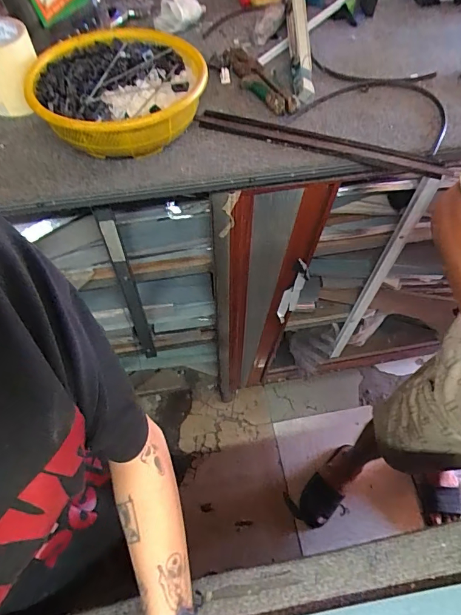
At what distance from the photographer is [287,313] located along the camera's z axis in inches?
38.93

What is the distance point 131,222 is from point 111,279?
0.462ft

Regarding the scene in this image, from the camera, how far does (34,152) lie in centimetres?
57.6

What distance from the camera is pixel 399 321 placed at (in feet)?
4.46

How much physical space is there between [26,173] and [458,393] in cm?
70.1

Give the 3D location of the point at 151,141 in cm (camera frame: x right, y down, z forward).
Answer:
(-10.2, -21.5, 52.2)

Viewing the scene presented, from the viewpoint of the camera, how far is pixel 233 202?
62.6 cm

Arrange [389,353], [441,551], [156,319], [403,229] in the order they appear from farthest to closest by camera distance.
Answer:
[389,353] > [156,319] > [403,229] > [441,551]

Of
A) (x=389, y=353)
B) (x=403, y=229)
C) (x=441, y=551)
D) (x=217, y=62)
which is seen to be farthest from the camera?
(x=389, y=353)

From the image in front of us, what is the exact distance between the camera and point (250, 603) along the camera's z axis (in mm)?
376

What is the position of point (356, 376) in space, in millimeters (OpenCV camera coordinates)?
(507, 280, 1619)

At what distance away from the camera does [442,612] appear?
13.97 inches

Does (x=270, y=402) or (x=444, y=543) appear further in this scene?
(x=270, y=402)

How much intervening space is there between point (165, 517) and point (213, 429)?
117.7 centimetres

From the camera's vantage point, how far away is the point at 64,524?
0.42m

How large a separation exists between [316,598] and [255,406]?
116.8cm

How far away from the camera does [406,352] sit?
149.9cm

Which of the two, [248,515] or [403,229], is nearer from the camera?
[403,229]

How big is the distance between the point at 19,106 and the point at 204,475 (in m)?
1.22

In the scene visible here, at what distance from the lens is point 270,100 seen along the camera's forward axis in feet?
2.07

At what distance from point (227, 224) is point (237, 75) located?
0.27 meters

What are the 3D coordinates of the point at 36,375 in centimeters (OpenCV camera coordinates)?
(-11.5, 4.0, 23.7)

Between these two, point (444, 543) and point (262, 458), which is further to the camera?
point (262, 458)
